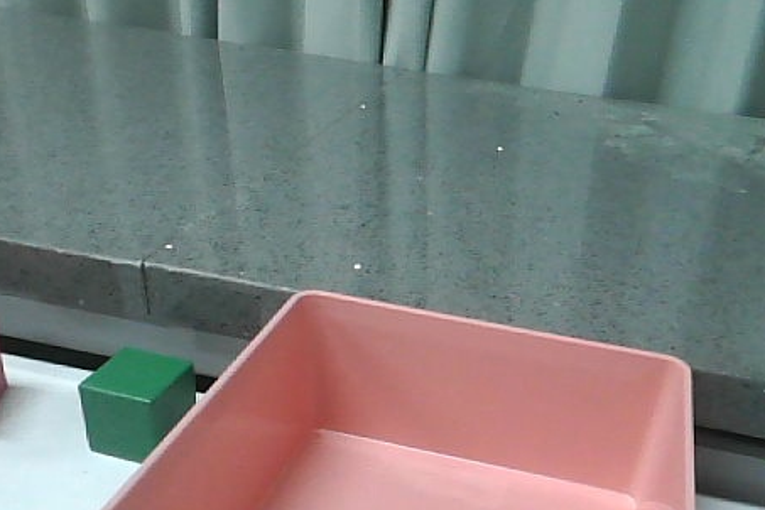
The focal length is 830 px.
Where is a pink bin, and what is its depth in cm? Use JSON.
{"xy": [368, 419], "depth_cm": 54.2}
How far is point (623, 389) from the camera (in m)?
0.49
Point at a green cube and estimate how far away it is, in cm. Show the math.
Location: (139, 394)
Opposite edges: (122, 456), (147, 351)
Size in the image = √((147 − 122)² + (456 − 351)²) = 108 px
Physical size ≈ 6.7 cm
Depth = focal length × physical size / size in the image = 830 × 6.7 / 108 = 51.5 cm
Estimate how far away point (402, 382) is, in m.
0.52
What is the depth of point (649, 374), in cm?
48.2
